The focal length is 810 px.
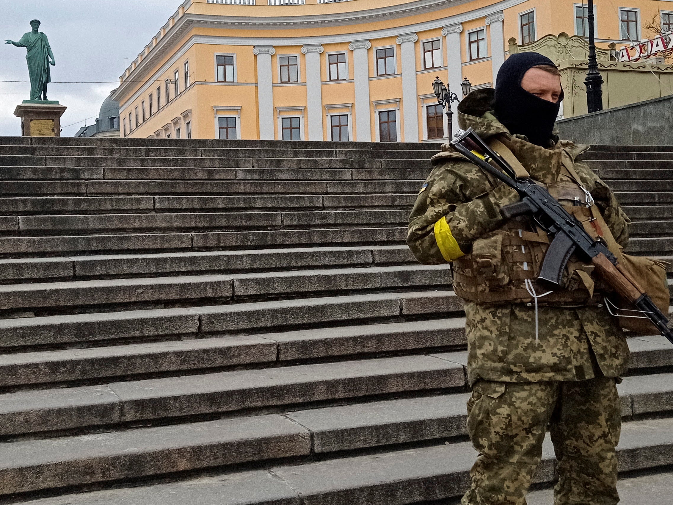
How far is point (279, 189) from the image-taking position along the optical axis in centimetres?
863

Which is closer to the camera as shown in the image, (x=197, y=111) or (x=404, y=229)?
(x=404, y=229)

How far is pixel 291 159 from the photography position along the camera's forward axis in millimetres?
9664

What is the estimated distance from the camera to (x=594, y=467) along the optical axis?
2.91m

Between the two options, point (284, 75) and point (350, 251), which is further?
point (284, 75)

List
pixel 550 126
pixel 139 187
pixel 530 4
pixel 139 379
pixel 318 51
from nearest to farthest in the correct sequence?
1. pixel 550 126
2. pixel 139 379
3. pixel 139 187
4. pixel 530 4
5. pixel 318 51

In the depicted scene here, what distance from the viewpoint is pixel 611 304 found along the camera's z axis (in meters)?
2.95

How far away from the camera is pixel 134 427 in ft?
14.2

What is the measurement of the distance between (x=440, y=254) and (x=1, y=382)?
2.88m

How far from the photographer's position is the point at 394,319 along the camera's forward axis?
597 centimetres

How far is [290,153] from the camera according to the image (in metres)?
10.2

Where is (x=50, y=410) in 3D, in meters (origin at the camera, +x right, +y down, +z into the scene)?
(-1.46, 0.80, 4.19)

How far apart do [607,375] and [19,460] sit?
2.62 meters

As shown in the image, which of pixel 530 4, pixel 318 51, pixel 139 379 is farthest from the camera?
pixel 318 51

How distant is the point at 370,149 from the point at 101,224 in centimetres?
459

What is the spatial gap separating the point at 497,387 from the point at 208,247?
459 centimetres

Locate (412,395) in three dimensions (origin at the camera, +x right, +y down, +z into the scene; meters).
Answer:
(0.45, 0.85, 4.96)

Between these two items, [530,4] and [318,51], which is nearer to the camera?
[530,4]

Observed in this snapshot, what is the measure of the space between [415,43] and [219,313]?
4209 centimetres

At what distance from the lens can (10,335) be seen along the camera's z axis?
16.4ft

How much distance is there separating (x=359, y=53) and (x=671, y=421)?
43.6 metres

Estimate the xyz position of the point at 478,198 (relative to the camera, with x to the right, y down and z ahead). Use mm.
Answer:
(493, -188, 2834)

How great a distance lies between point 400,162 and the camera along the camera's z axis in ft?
33.8
